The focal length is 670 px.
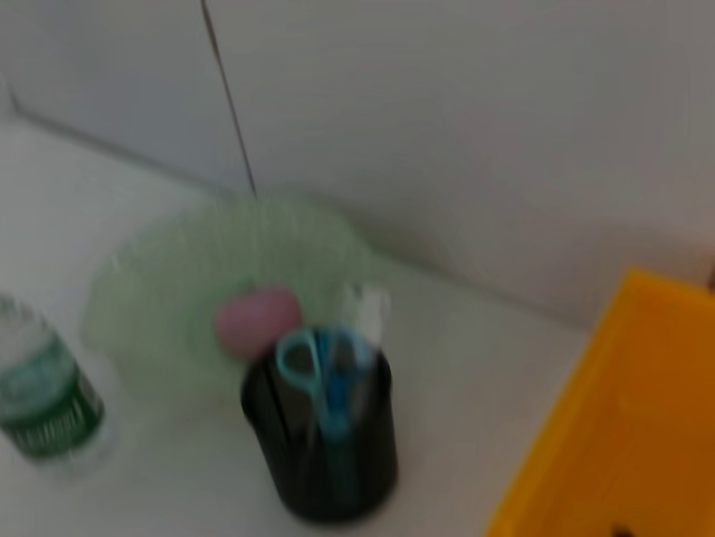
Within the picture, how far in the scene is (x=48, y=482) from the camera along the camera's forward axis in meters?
0.473

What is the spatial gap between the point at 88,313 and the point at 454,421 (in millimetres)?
286

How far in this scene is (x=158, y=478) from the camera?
0.465 m

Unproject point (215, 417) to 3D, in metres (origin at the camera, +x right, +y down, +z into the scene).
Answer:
(-0.110, 0.108, 0.499)

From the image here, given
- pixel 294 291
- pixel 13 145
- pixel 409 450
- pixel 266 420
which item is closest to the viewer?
pixel 266 420

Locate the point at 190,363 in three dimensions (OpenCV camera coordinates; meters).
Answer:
(-0.133, 0.071, 0.517)

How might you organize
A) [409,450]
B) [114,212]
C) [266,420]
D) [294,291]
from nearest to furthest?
[266,420] < [409,450] < [294,291] < [114,212]

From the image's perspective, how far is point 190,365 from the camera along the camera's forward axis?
514 mm

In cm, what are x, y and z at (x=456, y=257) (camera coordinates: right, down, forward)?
(7.4, -1.0, 54.5)

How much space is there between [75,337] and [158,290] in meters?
0.093

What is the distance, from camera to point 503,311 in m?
0.552

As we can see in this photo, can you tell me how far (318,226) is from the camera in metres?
0.585

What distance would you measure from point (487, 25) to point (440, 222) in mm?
169

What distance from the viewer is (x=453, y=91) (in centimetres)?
43.1

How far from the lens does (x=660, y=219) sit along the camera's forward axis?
1.352 ft

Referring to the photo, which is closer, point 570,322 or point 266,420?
point 266,420

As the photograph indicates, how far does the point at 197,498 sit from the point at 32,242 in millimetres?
374

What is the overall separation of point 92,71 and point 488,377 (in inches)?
18.82

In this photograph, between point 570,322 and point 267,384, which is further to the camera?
point 570,322

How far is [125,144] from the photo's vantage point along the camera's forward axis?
72.4 cm

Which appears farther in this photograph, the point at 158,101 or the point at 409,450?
the point at 158,101

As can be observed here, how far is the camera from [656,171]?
392mm

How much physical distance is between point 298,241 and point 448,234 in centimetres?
13.3
